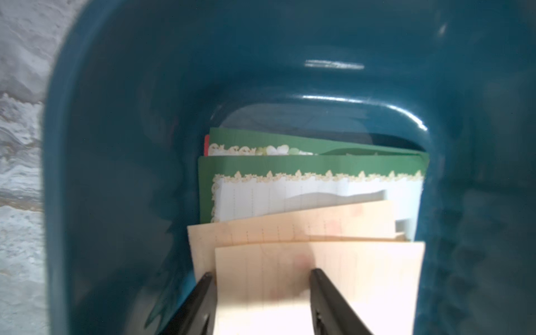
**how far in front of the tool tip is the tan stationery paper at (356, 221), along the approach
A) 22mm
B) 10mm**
B) 10mm

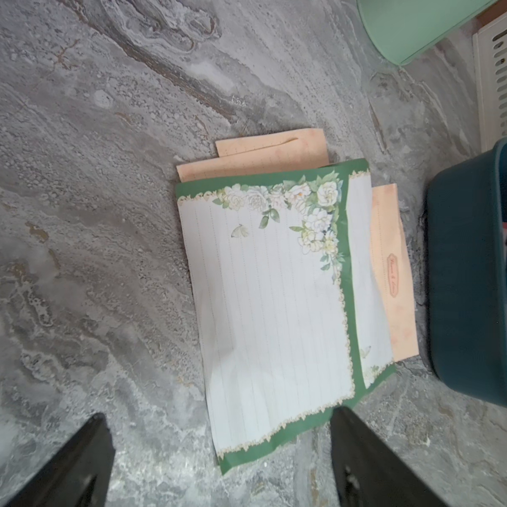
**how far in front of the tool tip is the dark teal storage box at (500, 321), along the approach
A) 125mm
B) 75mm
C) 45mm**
A) 125mm

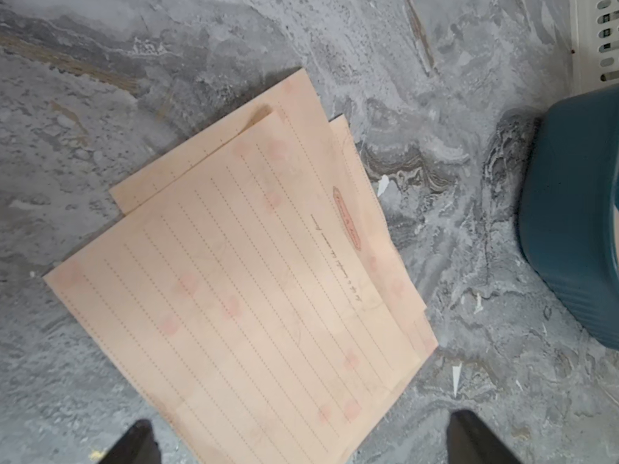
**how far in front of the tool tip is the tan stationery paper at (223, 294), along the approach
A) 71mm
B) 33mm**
A) 71mm

